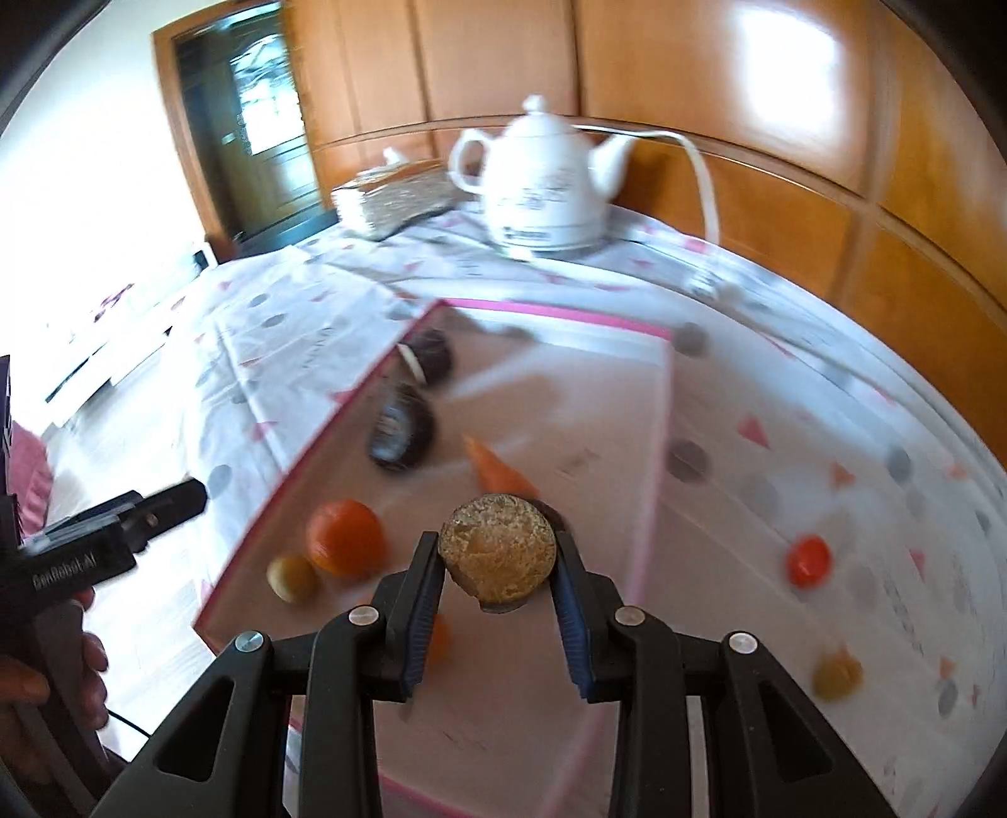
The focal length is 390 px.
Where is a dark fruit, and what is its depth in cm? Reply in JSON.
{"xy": [403, 430], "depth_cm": 20.9}
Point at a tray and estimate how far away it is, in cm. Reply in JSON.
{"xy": [568, 393], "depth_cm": 25.5}
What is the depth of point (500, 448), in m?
0.231
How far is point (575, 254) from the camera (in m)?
0.402
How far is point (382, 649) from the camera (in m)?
0.068
